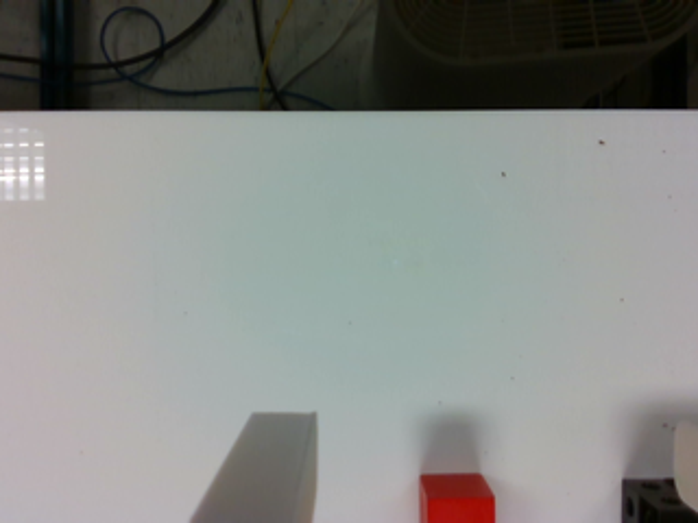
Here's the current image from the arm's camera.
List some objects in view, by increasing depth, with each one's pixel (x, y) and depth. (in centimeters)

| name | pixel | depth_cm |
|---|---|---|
| red cube | [443, 497] | 28.1 |
| black cable | [193, 27] | 122.1 |

